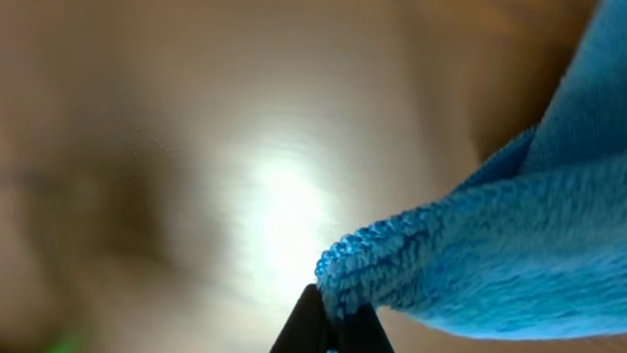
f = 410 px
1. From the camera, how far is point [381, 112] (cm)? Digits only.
19.2
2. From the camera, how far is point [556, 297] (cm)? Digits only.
16.1
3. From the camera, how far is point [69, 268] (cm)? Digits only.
28.9
